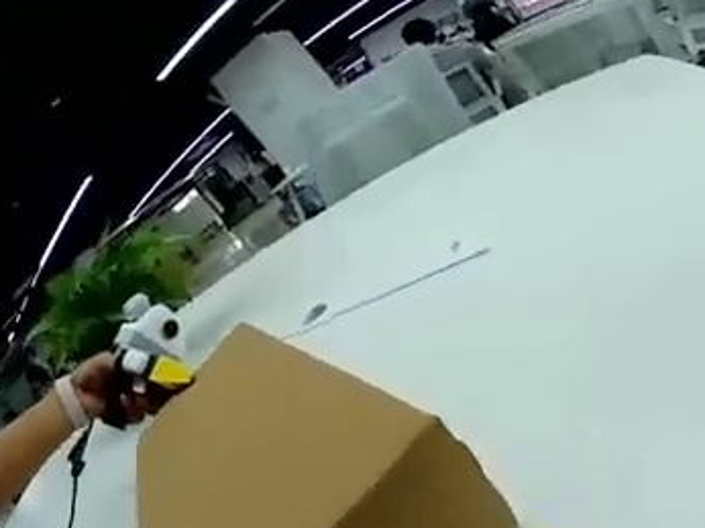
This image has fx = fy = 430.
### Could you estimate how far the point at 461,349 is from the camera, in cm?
31.5 cm or so.

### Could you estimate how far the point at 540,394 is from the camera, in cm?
23.1 cm or so.

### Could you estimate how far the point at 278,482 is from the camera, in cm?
16.0 cm or so.

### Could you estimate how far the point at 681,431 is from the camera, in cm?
15.1 cm or so.

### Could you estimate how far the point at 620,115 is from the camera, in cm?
49.8 cm or so.

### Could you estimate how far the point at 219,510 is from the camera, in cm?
16.6 cm or so.

